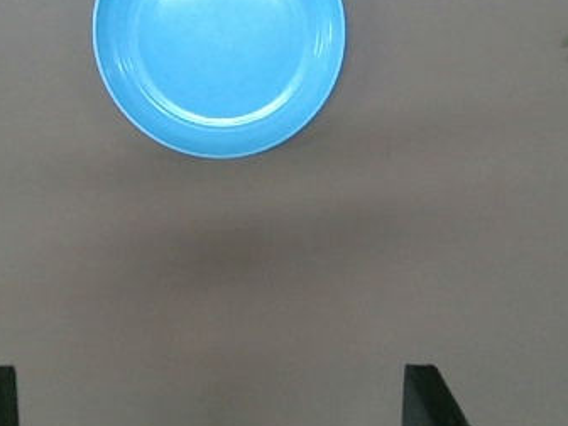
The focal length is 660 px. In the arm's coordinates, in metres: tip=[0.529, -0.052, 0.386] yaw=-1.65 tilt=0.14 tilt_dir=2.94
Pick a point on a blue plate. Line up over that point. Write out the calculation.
Blue plate: at (220, 24)
Going straight down, the gripper lands at: (248, 101)
Offset right in the picture ≈ -0.022 m
Offset up in the picture ≈ 0.062 m
Picture right, in the arm's axes = (cos(yaw), sin(yaw)) = (cos(-1.65), sin(-1.65)) = (-0.079, -0.997)
Picture up, in the arm's axes = (-sin(yaw), cos(yaw)) = (0.997, -0.079)
Move = offset right × picture right + offset up × picture up = -0.022 × (-0.079, -0.997) + 0.062 × (0.997, -0.079) = (0.064, 0.017) m
Goal = tip + move = (0.529, -0.052) + (0.064, 0.017) = (0.593, -0.035) m
Length of the move = √(0.064² + 0.017²) = 0.066 m
Already lined up (within 0.02 m)? 0.066 ≥ 0.02, so no
